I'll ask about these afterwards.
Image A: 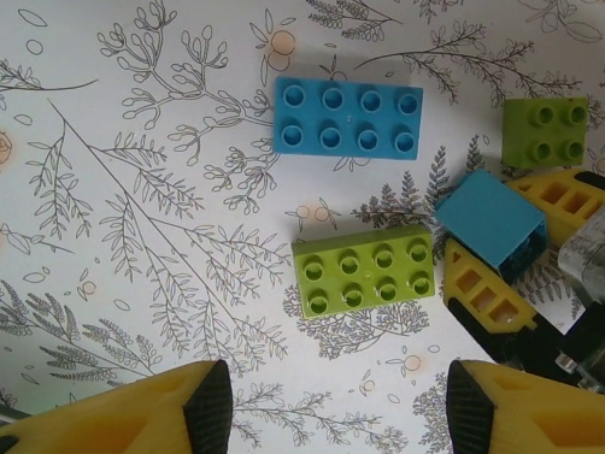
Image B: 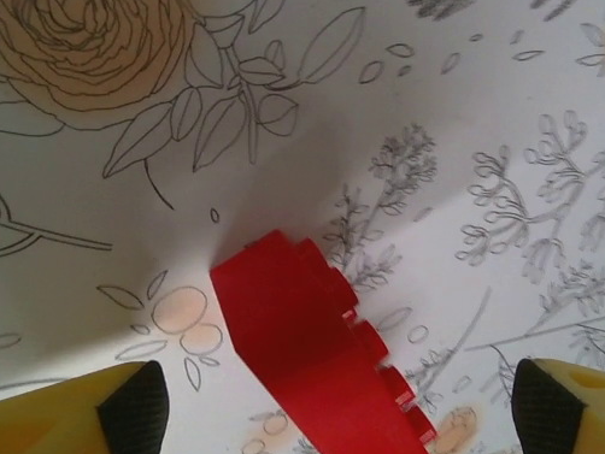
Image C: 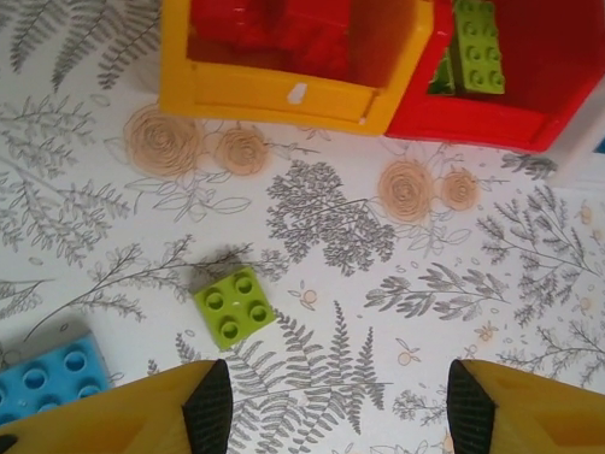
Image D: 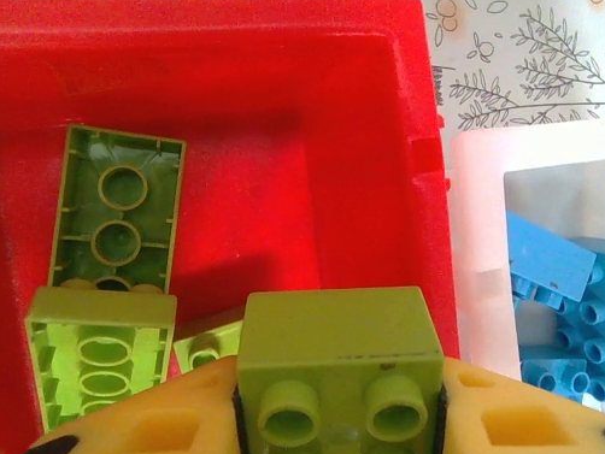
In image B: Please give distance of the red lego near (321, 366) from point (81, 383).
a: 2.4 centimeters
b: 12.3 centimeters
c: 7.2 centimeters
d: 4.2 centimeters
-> d
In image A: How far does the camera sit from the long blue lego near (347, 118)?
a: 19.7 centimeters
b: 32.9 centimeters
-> a
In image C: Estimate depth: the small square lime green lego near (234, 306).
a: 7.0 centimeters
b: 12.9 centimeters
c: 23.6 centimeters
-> c
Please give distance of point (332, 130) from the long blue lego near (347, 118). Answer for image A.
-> 0.8 centimeters.
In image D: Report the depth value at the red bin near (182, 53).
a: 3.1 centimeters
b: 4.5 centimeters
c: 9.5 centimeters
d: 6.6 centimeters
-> c
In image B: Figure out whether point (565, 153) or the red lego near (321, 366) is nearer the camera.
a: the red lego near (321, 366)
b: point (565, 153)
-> a
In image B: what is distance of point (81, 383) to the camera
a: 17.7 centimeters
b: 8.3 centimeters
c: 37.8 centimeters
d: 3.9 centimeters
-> b
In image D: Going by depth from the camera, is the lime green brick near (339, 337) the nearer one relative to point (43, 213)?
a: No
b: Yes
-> b
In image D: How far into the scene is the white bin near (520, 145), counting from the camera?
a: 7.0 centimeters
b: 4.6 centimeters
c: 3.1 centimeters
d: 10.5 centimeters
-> d
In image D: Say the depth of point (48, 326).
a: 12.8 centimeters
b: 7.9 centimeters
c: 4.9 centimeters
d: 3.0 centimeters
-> a
